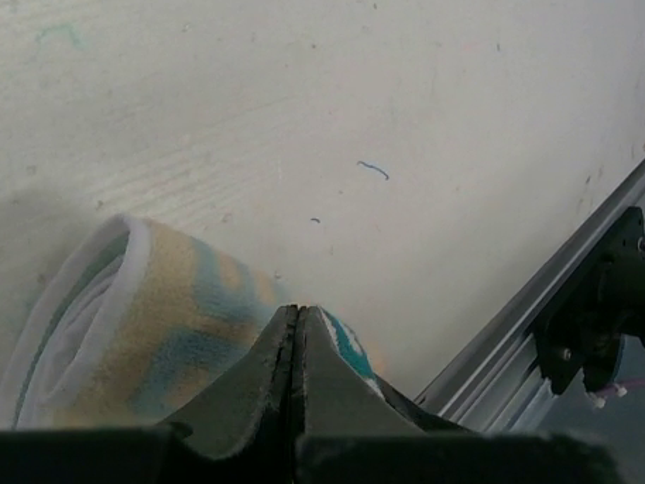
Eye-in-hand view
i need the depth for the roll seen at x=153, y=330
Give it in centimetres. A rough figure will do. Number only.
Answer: 11
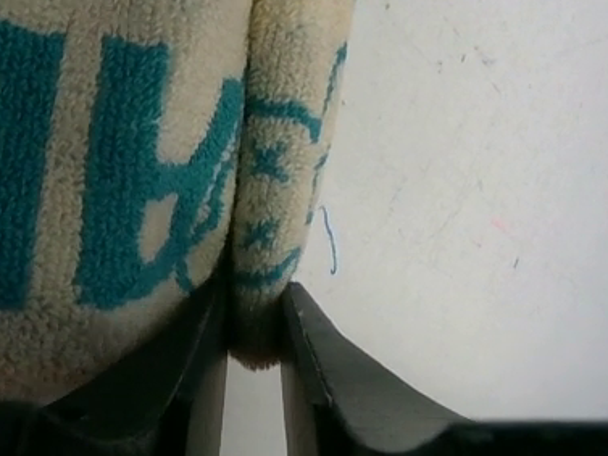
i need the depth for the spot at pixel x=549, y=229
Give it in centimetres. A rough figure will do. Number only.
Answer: 31
